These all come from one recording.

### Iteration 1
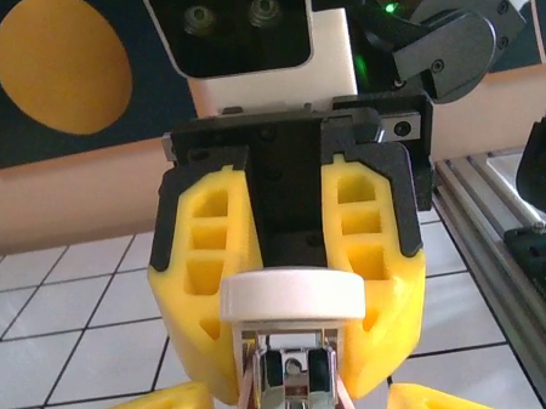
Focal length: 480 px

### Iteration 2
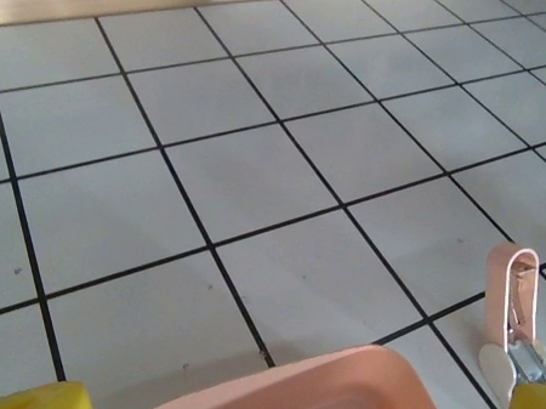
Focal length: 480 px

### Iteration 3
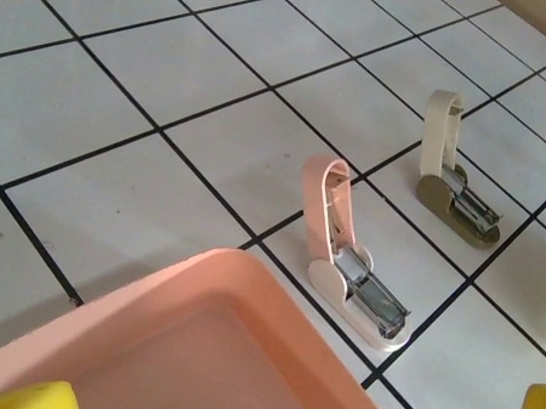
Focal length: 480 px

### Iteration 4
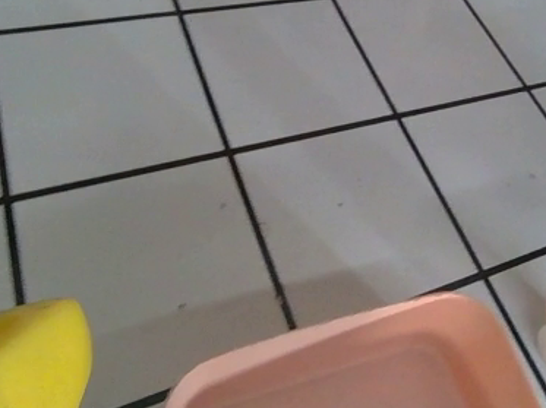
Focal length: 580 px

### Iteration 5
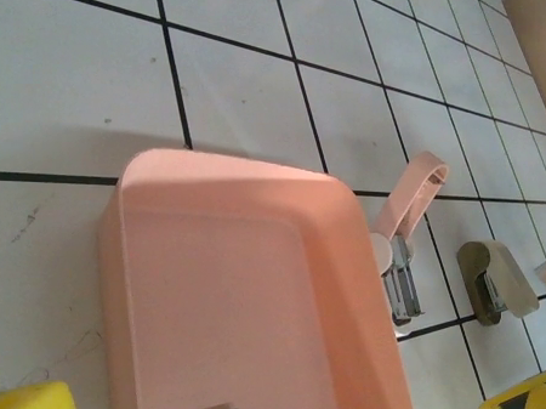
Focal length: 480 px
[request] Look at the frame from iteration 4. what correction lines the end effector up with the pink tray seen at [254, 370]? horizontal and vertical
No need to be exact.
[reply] 4 centimeters left / 11 centimeters down.
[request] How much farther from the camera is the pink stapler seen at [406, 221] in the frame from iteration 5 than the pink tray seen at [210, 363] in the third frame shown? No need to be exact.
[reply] 7 centimeters.
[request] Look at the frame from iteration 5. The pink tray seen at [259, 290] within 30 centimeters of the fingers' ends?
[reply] Yep.
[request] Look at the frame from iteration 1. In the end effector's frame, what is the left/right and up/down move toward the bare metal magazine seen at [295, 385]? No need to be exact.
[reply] 0 centimeters left / 1 centimeter up.
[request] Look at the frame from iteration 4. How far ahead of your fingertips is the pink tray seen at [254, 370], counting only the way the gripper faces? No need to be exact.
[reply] 8 centimeters.
